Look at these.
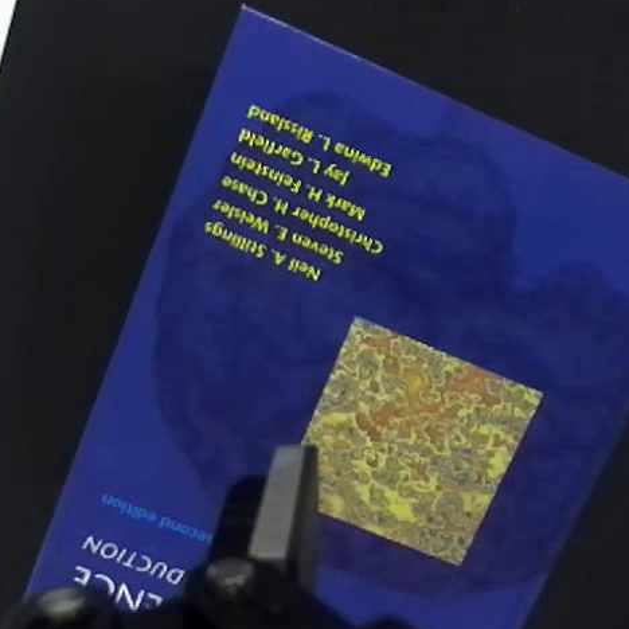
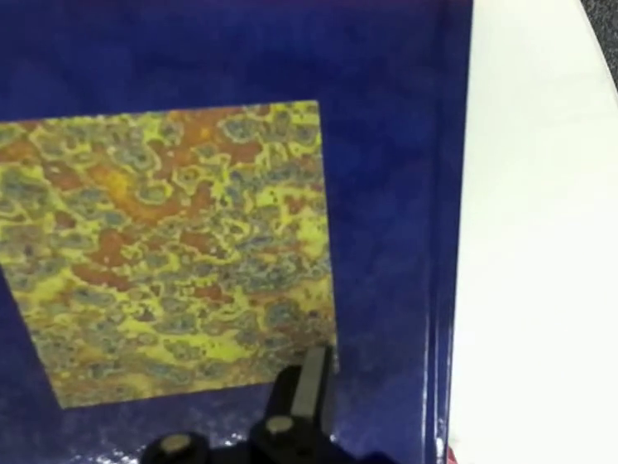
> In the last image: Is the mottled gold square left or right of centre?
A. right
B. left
B
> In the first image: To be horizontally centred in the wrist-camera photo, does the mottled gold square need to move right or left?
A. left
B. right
A
